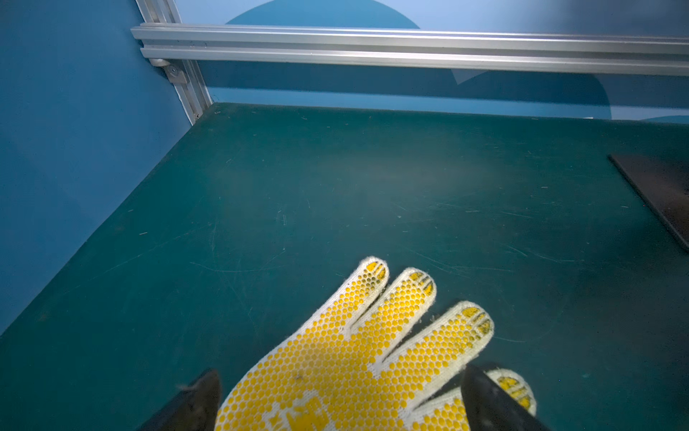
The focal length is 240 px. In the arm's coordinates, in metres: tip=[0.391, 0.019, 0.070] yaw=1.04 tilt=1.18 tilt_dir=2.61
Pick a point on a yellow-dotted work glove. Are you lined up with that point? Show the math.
Yellow-dotted work glove: at (336, 379)
Where the gripper would land if lowered straight down: (340, 399)
Error right in the picture ≈ -0.002 m
Error up in the picture ≈ 0.010 m
Picture right, in the arm's axes = (cos(yaw), sin(yaw)) = (cos(1.04), sin(1.04)) = (0.506, 0.862)
Picture up, in the arm's axes = (-sin(yaw), cos(yaw)) = (-0.862, 0.506)
Move = error right * picture right + error up * picture up = -0.002 * (0.506, 0.862) + 0.010 * (-0.862, 0.506) = (-0.010, 0.003) m
Target = tip + move = (0.391, 0.019) + (-0.010, 0.003) = (0.381, 0.022) m
Length of the move = sqrt((-0.010)^2 + 0.003^2) = 0.010 m
Lined up (within 0.02 m)? 0.010 < 0.02, so yes
